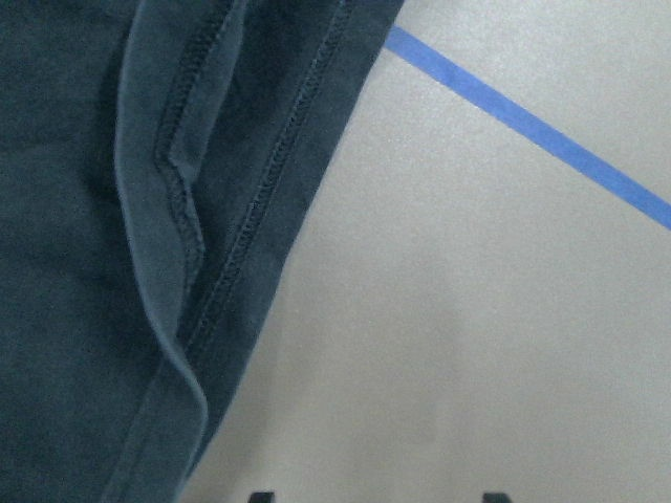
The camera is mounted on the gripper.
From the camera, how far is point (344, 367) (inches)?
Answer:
7.1 in
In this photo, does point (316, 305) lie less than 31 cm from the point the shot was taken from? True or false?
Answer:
True
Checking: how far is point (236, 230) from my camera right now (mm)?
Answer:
162 mm
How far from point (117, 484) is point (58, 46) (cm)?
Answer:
13.9 cm
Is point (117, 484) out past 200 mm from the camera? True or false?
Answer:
False
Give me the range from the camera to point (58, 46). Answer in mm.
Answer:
151 mm
